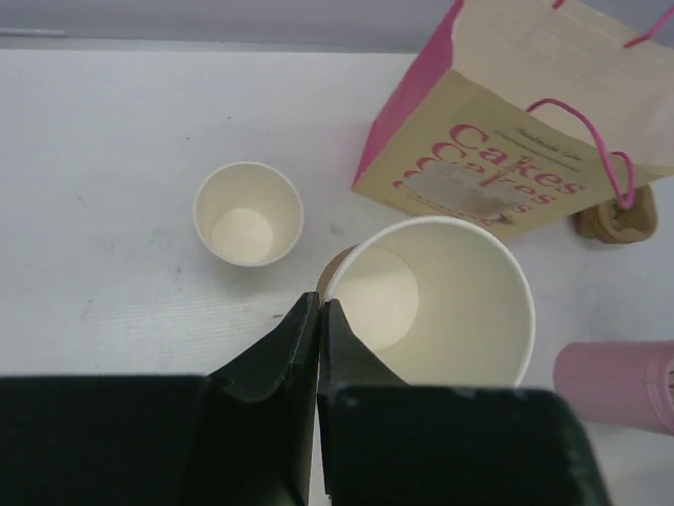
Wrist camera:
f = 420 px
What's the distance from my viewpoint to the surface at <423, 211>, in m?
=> 0.536 metres
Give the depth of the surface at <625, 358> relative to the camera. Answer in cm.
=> 47.3 centimetres
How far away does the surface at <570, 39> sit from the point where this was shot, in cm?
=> 33.8 centimetres
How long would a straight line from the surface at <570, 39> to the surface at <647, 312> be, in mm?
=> 482 millimetres
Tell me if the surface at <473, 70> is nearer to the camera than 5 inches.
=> no
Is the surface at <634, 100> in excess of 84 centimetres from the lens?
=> no
